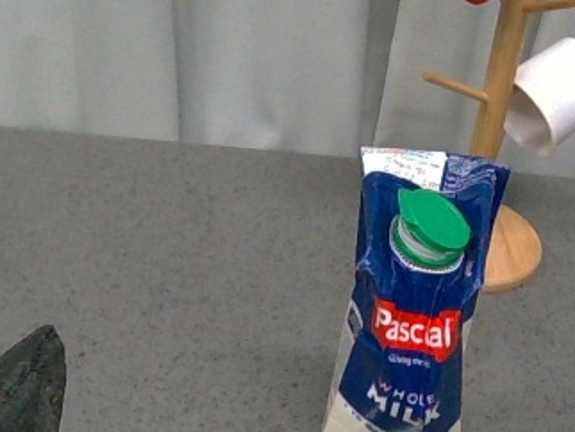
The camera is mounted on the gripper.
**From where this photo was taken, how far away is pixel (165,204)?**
About 0.636 m.

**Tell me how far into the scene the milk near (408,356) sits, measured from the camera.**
About 0.282 m.

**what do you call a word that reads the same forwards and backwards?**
a palindrome

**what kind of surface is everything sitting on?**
it's a grey speckled surface, like a countertop or table.

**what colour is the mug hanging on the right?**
white

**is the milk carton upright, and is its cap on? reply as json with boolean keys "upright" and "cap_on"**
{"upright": true, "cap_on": true}

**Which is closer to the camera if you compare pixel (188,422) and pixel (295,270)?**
Pixel (188,422).

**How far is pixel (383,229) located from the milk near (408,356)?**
About 0.051 m.

